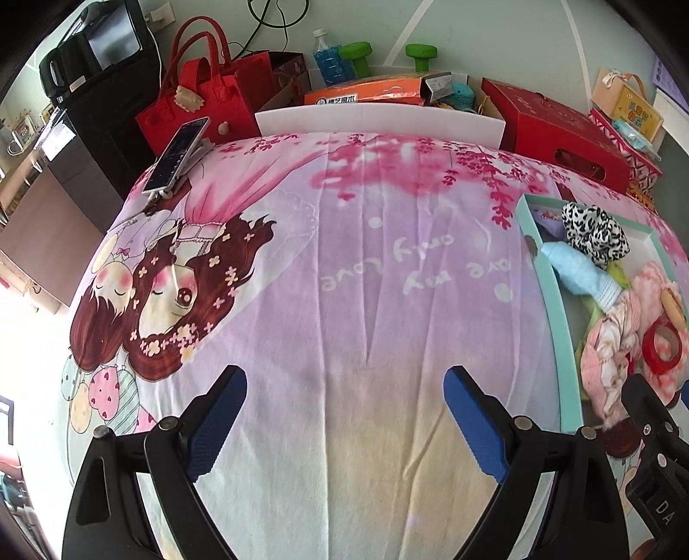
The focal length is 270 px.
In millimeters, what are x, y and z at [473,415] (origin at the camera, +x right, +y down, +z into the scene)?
(47, 43, 80)

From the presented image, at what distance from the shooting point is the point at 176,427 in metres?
0.065

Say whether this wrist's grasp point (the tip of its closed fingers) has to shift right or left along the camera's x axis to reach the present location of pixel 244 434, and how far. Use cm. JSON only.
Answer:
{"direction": "left", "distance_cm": 7.2}

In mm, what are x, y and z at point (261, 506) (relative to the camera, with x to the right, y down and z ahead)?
(-59, 151, 139)

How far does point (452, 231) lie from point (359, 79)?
0.414m

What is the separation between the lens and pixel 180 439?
61mm

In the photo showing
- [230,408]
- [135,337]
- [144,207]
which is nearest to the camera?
[230,408]

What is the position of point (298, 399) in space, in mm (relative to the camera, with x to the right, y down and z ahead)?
(-32, 74, 177)

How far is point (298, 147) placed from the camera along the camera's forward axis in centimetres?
33.6

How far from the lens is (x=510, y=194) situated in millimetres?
257

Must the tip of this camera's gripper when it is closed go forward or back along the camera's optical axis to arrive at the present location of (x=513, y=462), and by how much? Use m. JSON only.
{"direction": "back", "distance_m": 0.081}

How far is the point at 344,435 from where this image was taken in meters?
0.163

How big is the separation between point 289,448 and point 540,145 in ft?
1.881

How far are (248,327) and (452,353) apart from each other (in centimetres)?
16.2

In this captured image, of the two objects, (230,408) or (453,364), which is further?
(453,364)

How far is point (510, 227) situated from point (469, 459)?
226 millimetres

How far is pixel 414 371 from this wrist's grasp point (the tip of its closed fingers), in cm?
7.3

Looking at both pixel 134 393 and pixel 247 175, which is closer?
pixel 134 393

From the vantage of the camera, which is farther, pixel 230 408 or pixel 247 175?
pixel 247 175

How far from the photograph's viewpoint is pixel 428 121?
0.323 m

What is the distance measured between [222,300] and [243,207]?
0.122 meters

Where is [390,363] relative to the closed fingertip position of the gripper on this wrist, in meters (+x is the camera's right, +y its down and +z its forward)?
(0.034, 0.014, 0.054)

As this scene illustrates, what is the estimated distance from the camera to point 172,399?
0.183m

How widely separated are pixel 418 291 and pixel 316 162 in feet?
0.714

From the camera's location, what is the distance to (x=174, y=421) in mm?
67

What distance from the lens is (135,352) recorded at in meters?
0.208

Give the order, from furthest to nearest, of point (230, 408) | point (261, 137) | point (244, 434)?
1. point (261, 137)
2. point (244, 434)
3. point (230, 408)
